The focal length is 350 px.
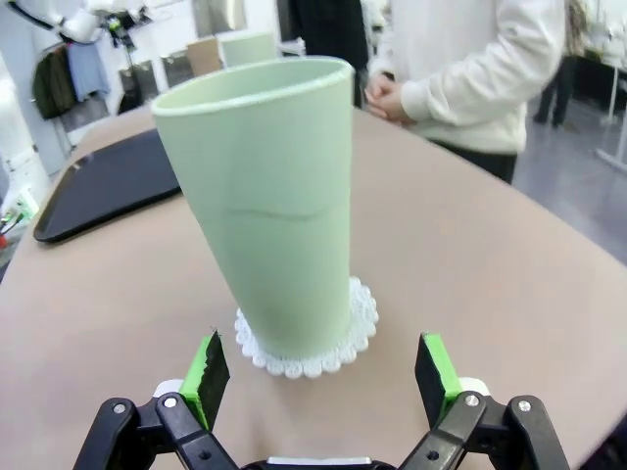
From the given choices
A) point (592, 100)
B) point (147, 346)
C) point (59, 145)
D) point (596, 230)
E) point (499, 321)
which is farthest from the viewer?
point (59, 145)

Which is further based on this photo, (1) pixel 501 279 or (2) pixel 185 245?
(2) pixel 185 245

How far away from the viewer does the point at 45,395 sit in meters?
0.199

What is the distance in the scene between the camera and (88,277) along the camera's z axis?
12.03 inches

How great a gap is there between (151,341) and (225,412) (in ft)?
0.287

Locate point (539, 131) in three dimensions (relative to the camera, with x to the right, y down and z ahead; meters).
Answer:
(1.986, -0.997, 2.619)

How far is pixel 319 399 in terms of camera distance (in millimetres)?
190

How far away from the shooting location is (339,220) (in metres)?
0.158

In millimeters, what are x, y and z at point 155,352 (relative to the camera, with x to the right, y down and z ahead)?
(-113, 77, 227)

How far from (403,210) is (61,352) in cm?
32.8

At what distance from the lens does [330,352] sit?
212mm

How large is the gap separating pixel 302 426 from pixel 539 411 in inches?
5.19

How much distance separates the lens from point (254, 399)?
19.4 centimetres

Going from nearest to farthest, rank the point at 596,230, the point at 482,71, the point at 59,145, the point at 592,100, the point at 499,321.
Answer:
the point at 499,321, the point at 482,71, the point at 596,230, the point at 592,100, the point at 59,145

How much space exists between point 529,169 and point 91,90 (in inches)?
159.62

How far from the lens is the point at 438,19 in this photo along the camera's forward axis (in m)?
0.523

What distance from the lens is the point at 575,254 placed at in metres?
0.246

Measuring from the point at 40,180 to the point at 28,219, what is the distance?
109mm

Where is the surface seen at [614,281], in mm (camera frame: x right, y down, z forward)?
(241, 30, 213)

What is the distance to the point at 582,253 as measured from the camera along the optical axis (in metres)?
0.246

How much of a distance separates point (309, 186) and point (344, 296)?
84mm

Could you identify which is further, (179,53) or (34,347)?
(179,53)

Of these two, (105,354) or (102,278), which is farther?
(102,278)
